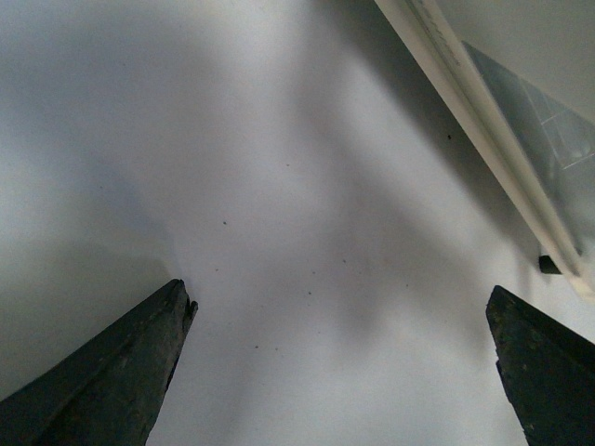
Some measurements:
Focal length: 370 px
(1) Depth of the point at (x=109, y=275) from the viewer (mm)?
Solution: roughly 90 millimetres
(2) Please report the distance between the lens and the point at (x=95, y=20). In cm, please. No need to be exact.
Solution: roughly 9 centimetres
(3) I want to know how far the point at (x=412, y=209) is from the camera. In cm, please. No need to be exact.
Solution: roughly 19 centimetres
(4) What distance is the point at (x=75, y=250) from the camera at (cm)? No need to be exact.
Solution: roughly 9 centimetres
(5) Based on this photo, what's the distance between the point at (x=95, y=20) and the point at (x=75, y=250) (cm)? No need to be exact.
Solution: roughly 6 centimetres
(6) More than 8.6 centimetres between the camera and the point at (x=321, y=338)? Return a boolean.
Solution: true
